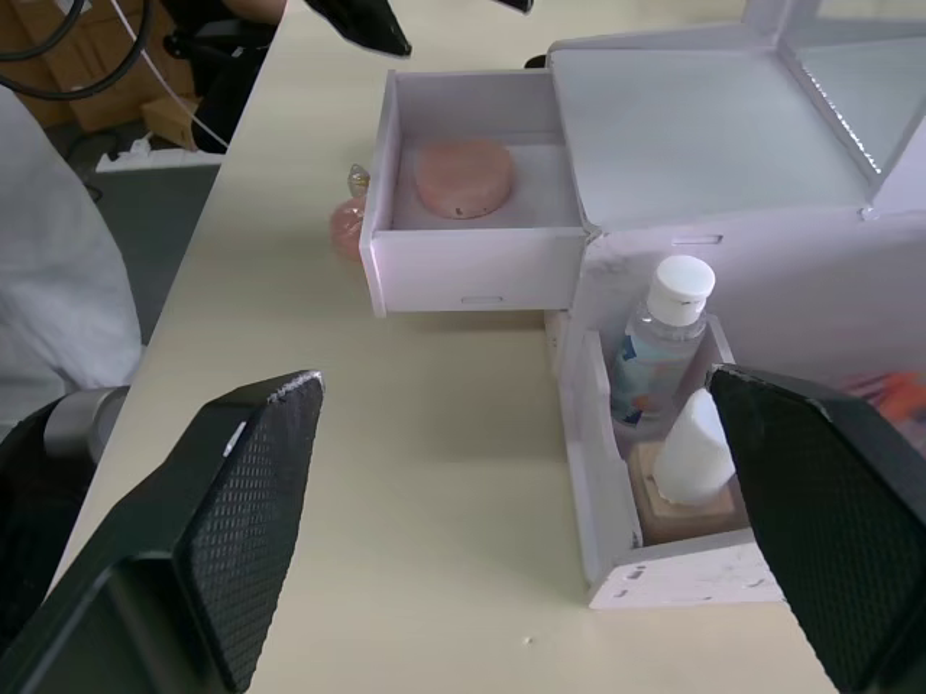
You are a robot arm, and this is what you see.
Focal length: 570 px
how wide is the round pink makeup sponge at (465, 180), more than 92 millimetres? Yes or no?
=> no
